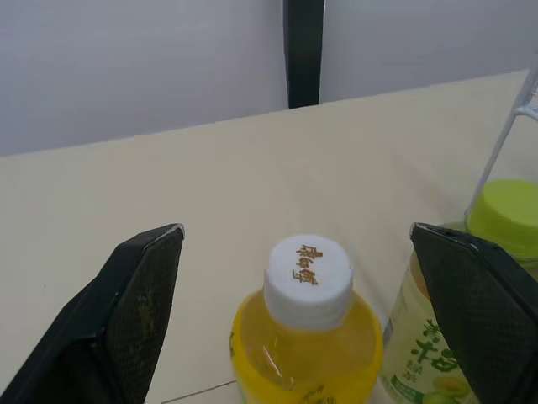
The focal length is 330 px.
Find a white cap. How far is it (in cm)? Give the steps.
Position in the image: (308, 281)
Edges: (308, 235), (308, 329)
Size in the image = 329 − 235 = 94 px
Real size ≈ 3.2 cm
Distance = focal length × real size / size in the image = 330 × 3.2 / 94 = 11.2 cm
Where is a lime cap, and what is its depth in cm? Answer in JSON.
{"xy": [503, 215], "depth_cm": 12.3}
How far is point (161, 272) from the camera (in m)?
0.081
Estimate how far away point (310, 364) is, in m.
0.117
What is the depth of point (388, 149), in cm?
44.4
